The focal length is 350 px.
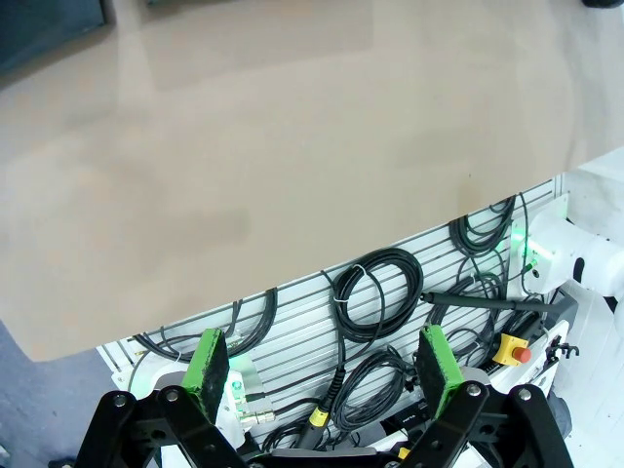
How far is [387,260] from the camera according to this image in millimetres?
590

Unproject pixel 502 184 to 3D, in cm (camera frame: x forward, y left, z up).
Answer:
(45.4, -26.7, 9.3)

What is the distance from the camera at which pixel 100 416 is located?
0.262 feet

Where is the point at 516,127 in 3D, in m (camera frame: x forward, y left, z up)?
(0.427, -0.284, 0.175)

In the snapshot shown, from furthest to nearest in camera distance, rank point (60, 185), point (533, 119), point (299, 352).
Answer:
point (299, 352)
point (533, 119)
point (60, 185)

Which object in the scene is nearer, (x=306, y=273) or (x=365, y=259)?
(x=306, y=273)

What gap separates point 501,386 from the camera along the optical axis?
2.598 feet

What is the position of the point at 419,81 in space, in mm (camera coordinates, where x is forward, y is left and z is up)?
(351, -114, 188)

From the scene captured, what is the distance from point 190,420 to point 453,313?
0.72 metres

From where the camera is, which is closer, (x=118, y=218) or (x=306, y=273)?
(x=118, y=218)

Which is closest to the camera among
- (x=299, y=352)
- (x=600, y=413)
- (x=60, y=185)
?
(x=60, y=185)

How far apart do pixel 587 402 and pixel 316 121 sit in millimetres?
2220

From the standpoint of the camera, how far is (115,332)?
12.98 inches

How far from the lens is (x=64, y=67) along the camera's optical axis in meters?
0.22

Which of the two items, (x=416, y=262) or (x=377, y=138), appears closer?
(x=377, y=138)

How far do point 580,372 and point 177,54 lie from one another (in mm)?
2227

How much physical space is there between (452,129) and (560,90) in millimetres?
269

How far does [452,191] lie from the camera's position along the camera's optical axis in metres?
0.42

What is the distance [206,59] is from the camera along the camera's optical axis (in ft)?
0.89

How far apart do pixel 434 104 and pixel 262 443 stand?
2.310 ft

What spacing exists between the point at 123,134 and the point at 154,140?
3.1cm

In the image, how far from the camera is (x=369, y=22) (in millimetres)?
307

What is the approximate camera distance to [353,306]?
606mm
